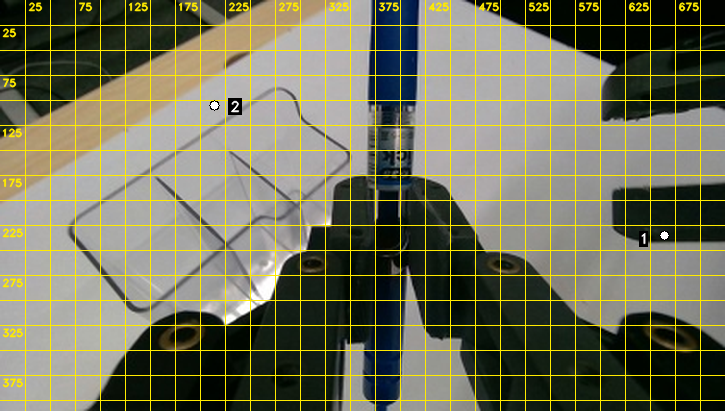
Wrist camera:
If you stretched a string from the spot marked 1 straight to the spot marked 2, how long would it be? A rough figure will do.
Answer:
About 35 centimetres.
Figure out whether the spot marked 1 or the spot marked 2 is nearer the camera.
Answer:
The spot marked 1.
